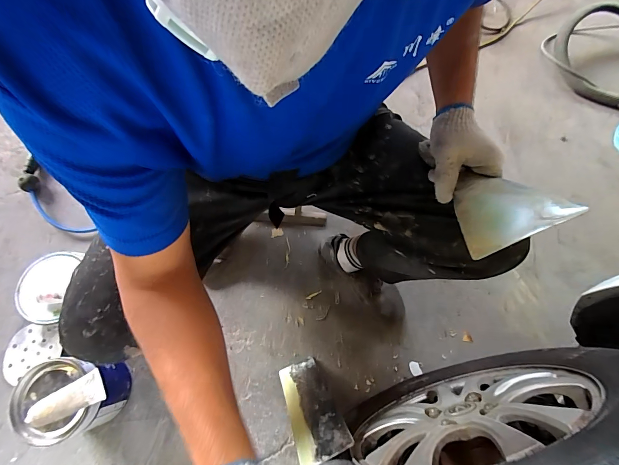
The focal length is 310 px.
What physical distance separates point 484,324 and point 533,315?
15.6 cm

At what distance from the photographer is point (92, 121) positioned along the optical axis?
0.195 meters

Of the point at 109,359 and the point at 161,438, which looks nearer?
the point at 109,359

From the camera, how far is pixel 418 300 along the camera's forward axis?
2.796ft

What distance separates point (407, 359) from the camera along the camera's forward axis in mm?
793

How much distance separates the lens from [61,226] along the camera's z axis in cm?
87.8

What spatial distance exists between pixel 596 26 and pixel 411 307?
4.262 feet

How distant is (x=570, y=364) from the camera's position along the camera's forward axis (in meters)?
0.528

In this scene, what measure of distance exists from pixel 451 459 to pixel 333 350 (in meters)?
0.360

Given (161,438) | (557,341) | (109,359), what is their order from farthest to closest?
(557,341), (161,438), (109,359)

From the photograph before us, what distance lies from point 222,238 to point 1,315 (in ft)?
2.419

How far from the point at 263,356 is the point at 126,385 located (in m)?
0.316

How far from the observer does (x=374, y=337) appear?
2.625 feet

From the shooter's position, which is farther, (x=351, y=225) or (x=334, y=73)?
(x=351, y=225)

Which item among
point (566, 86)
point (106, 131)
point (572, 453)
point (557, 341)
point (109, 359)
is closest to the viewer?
point (106, 131)

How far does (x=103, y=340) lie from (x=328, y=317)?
1.700 feet

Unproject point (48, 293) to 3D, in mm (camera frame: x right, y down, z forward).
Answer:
(-543, 127, 655)

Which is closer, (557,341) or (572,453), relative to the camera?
(572,453)

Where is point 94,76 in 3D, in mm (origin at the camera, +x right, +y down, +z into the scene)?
(-123, -89, 180)

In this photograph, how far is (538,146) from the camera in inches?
40.61

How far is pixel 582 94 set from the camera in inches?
43.54

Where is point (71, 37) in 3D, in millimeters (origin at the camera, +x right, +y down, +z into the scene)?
(-125, -103, 165)

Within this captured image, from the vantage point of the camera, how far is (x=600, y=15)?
3.805 ft
